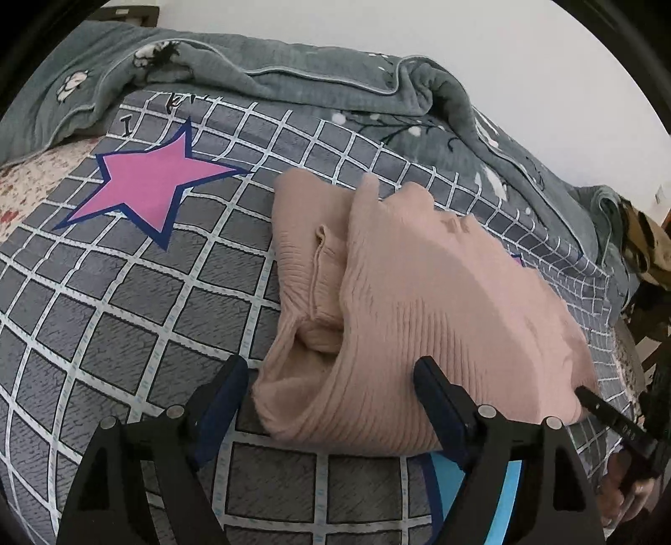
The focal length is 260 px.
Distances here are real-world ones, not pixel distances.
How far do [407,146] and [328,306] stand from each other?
289mm

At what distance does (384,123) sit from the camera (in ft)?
0.97

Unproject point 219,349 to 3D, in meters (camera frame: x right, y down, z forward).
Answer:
(-0.053, 0.027, 0.112)

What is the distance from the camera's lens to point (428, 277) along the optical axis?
14.8 centimetres

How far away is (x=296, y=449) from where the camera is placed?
94 millimetres

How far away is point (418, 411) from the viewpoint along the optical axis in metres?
0.10

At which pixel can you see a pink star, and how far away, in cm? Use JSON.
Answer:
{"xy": [147, 189], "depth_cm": 16.0}

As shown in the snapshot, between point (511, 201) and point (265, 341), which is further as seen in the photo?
point (511, 201)

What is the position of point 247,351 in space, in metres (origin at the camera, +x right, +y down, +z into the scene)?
(-0.040, 0.029, 0.117)

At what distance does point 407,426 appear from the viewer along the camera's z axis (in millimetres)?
94

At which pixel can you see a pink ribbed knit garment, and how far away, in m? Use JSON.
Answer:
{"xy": [420, 294], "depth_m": 0.136}

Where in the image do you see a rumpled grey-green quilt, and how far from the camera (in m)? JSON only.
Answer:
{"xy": [294, 76], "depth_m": 0.248}

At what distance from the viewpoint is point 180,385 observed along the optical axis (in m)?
0.09

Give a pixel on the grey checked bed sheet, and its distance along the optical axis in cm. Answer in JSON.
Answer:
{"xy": [126, 294], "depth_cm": 10.7}

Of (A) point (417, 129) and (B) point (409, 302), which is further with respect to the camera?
(A) point (417, 129)

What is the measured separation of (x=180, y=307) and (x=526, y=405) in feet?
0.68

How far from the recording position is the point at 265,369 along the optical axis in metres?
0.11

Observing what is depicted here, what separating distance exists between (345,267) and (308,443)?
92 mm

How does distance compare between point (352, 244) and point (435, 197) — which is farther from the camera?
point (435, 197)

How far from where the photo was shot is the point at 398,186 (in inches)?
12.29

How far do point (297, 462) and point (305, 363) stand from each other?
1.79 inches
